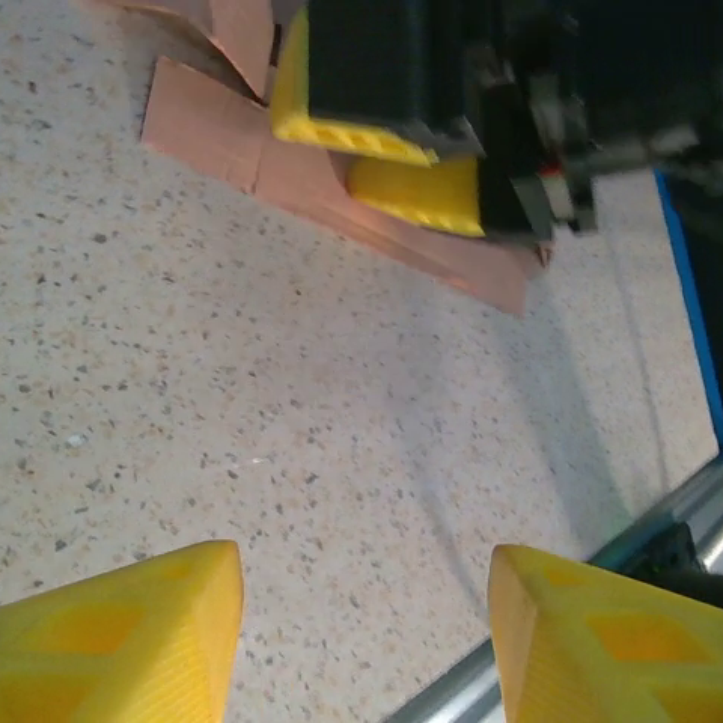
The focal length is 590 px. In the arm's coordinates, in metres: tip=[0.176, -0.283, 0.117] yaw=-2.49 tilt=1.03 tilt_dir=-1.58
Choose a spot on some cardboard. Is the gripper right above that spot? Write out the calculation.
Cardboard: at (312, 166)
Going straight down, the gripper lands at: (103, 551)
Offset right in the picture ≈ 0.068 m
Offset up in the picture ≈ 0.154 m
Picture right, in the arm's axes = (cos(yaw), sin(yaw)) = (cos(-2.49), sin(-2.49)) = (-0.795, -0.606)
Picture up, in the arm's axes = (-sin(yaw), cos(yaw)) = (0.606, -0.795)
Move = offset right × picture right + offset up × picture up = 0.068 × (-0.795, -0.606) + 0.154 × (0.606, -0.795) = (0.039, -0.164) m
Target = tip + move = (0.176, -0.283) + (0.039, -0.164) = (0.215, -0.447) m
Length of the move = √(0.039² + (-0.164)²) = 0.169 m
Lined up (within 0.02 m)? 0.169 ≥ 0.02, so no
